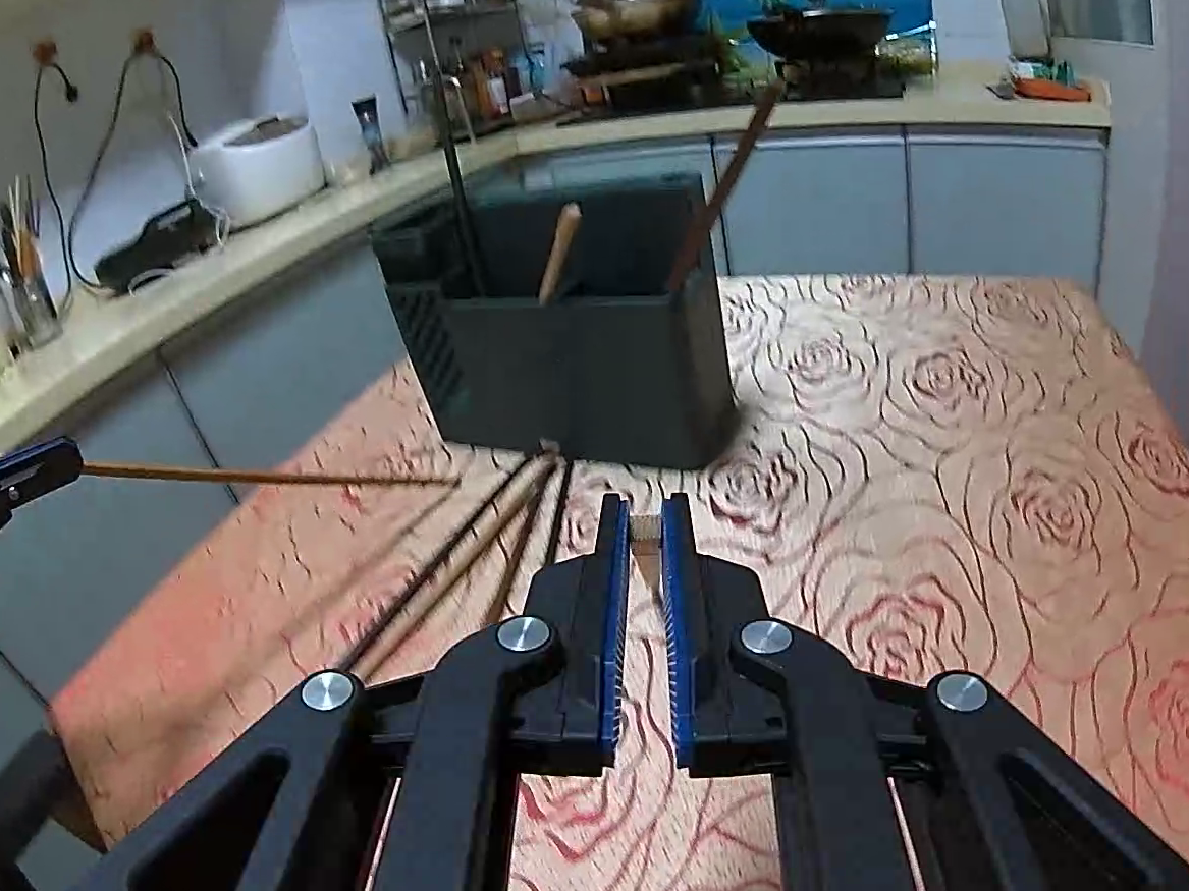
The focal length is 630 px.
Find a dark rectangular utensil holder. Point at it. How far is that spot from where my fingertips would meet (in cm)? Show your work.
Where the fingertips would meet: at (648, 535), depth ≈ 12.9 cm
Dark rectangular utensil holder: at (612, 372), depth ≈ 35.8 cm
Forward = object depth - fingertip depth = 35.8 - 12.9 = 22.9 cm
Right of the fingertips ≈ -1.9 cm
Down from the fingertips ≈ -3.1 cm
Total distance = √(forward² + right² + down²) = √(22.9² + (-1.9)² + (-3.1)²) = 23.2 cm
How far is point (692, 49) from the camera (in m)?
1.332
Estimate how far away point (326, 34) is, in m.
1.210
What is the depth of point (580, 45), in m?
1.679
